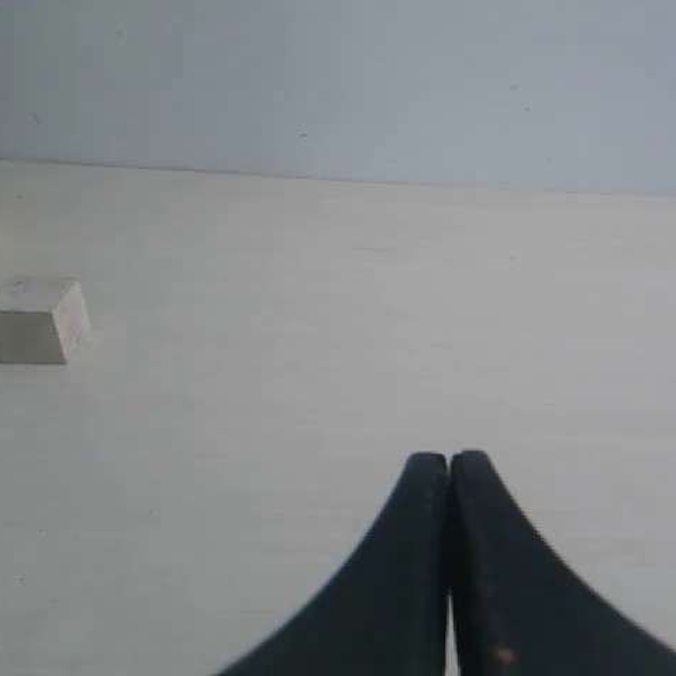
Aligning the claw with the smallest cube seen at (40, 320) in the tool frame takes 228 mm left and 73 mm down.
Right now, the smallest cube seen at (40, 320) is 365 mm from the gripper tips.
